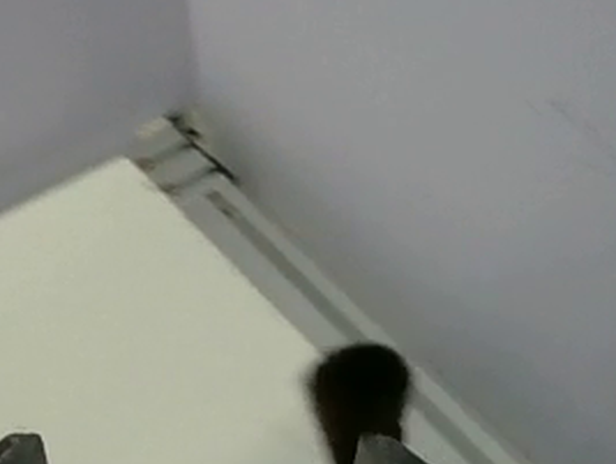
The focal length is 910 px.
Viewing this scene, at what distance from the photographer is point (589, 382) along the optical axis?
1.375ft

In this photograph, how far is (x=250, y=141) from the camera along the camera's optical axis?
0.584 meters

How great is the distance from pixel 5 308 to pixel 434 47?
0.834 ft

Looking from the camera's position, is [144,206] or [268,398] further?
[144,206]

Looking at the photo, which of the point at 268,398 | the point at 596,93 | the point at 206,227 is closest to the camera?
the point at 596,93

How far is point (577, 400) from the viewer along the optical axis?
43.2 centimetres

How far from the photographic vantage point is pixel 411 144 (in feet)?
1.493

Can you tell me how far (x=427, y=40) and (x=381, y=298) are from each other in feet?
0.518

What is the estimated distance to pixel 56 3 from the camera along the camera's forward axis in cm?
49.0

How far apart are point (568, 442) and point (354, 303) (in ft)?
0.436

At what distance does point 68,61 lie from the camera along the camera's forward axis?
1.701ft

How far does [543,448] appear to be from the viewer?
1.520ft

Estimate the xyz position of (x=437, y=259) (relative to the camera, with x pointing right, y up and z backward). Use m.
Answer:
(0.065, -0.015, -0.477)

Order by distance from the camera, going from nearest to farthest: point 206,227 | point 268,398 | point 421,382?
point 268,398 → point 421,382 → point 206,227

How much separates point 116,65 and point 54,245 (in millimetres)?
116

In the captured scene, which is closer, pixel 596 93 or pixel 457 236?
pixel 596 93

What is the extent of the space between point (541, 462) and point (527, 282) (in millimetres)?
103

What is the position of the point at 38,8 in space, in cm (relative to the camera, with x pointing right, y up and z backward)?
(-14.4, 11.9, -48.5)

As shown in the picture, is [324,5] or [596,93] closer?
[596,93]

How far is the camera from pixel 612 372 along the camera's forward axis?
0.406 metres

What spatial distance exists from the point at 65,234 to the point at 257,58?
0.150 m

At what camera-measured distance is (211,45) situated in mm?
575

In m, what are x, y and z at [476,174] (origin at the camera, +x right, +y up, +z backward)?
(0.075, 0.025, -0.426)
